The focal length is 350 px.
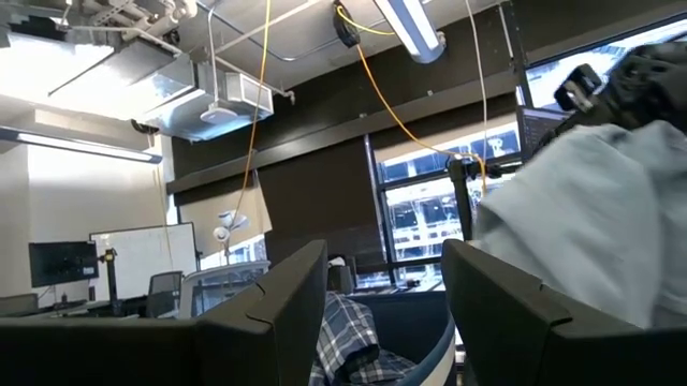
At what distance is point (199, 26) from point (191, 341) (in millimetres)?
3225

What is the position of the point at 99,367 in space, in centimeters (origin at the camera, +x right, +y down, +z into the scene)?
(-2.6, 1.8, 3.7)

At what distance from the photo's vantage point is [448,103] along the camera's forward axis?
305.1 cm

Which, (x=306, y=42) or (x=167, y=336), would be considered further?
(x=306, y=42)

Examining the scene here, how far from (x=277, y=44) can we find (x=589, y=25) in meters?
2.540

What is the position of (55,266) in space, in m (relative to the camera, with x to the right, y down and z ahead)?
(-2.016, 0.482, 2.376)

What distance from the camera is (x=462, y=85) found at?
3030mm

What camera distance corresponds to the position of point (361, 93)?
11.168ft

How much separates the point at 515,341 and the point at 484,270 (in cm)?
1.7

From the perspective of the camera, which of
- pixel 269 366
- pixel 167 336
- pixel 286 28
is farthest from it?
pixel 286 28

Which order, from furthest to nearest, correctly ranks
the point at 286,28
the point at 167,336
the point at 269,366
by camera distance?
the point at 286,28
the point at 269,366
the point at 167,336

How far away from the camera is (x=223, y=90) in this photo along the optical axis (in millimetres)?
3198

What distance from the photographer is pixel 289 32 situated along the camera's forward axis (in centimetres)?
292.9

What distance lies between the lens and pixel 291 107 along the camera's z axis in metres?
3.681

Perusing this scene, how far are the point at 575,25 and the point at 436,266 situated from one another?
2.271 m

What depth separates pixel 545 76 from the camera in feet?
9.392

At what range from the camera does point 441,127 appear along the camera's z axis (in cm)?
315.2

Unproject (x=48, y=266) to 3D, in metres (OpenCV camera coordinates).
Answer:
(-2.035, 0.476, 2.347)

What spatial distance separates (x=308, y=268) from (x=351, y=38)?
3.171m

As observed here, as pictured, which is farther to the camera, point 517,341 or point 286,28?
point 286,28

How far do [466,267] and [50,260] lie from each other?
3.098 metres

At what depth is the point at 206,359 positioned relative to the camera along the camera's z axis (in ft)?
0.125

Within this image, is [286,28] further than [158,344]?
Yes
